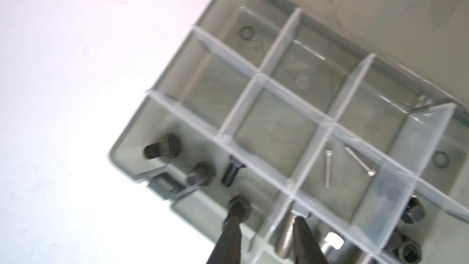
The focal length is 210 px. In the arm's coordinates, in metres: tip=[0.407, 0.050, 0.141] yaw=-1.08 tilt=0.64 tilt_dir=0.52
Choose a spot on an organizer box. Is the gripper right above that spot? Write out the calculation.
Organizer box: at (143, 121)
Going straight down, the gripper lands at: (267, 182)
Error right in the picture: about -0.114 m
Error up in the picture: about 0.056 m
Picture right, in the arm's axes = (cos(yaw), sin(yaw)) = (cos(-1.08), sin(-1.08)) = (0.471, -0.882)
Picture up, in the arm's axes = (-sin(yaw), cos(yaw)) = (0.882, 0.471)
Move = error right * picture right + error up * picture up = -0.114 * (0.471, -0.882) + 0.056 * (0.882, 0.471) = (-0.004, 0.127) m
Target = tip + move = (0.407, 0.050) + (-0.004, 0.127) = (0.403, 0.177) m
Distance to move = sqrt((-0.004)^2 + 0.127^2) = 0.127 m
Lined up (within 0.02 m)? 0.127 >= 0.02, so no
